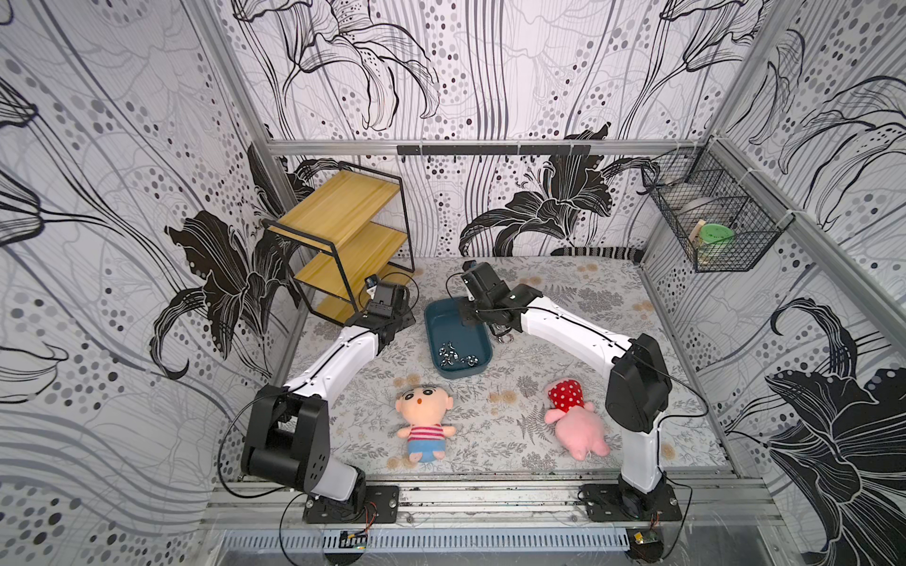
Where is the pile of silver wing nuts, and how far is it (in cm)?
(448, 356), 97.9 cm
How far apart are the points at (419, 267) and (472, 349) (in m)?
0.371
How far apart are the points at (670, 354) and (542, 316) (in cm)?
62.0
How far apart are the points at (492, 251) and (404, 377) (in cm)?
55.8
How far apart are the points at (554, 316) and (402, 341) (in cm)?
56.6
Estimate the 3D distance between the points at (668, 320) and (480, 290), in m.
0.772
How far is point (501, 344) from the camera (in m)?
1.009
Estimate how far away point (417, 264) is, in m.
1.224
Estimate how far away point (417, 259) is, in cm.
126.0
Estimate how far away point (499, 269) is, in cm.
120.7
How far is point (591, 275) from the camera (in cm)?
118.5
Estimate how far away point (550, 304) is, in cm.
61.3
